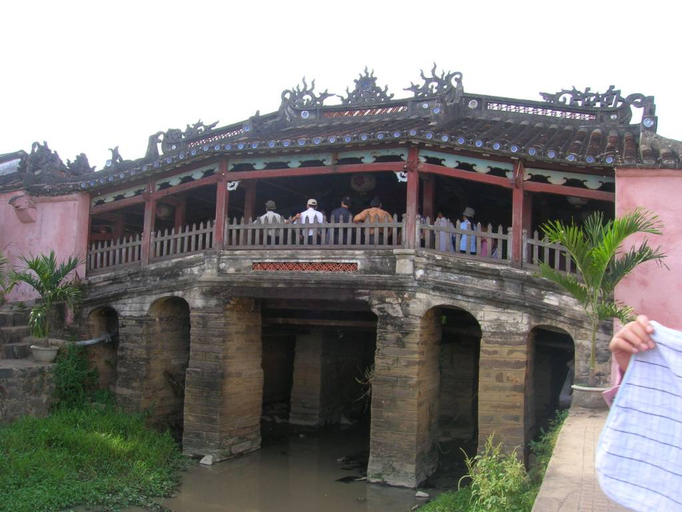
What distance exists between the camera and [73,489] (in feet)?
28.0

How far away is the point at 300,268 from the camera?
10414 mm

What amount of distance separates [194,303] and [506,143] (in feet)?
20.3

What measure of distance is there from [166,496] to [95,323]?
17.2 ft

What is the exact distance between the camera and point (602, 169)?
30.0 ft

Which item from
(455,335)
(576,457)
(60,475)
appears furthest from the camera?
(455,335)

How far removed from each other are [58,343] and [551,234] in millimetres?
9837

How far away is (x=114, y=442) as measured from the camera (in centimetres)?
991

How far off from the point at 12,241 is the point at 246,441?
7.59 m

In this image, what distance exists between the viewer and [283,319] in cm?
1251

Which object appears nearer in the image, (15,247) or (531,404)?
(531,404)

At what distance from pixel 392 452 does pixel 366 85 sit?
8341mm

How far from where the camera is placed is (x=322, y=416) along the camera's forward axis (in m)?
14.4

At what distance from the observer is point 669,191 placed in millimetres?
8695

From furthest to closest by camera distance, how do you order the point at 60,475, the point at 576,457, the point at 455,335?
1. the point at 455,335
2. the point at 60,475
3. the point at 576,457

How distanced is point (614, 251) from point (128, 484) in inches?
300

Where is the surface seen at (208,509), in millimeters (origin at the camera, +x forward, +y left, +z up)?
(8758, 1915, -3671)

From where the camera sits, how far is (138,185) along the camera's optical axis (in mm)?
12680

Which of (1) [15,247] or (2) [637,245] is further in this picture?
(1) [15,247]

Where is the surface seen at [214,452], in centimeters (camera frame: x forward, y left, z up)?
(1082, 227, -351)

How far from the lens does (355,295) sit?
10.0 metres

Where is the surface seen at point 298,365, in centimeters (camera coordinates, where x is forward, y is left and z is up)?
(1454, 103, -262)

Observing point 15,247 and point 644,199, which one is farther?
point 15,247
